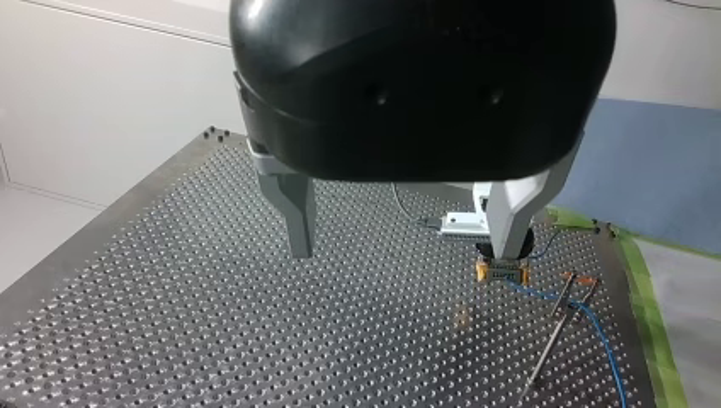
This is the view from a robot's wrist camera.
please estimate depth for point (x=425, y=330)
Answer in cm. Approx. 67.1 cm
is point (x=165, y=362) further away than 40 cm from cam Yes
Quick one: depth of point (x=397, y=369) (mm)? Approx. 608 mm
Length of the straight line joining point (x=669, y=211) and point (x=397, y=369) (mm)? Approx. 757 mm
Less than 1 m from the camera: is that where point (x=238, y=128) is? No
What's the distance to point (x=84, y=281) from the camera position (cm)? Approx. 64.3 cm
